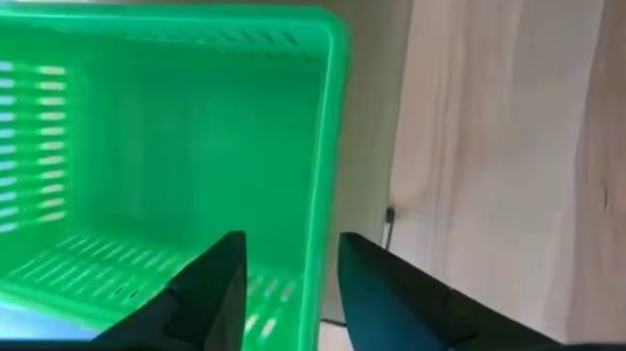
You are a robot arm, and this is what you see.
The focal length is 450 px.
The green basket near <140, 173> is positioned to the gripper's left.
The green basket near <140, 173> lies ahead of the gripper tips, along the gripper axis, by 11 centimetres.
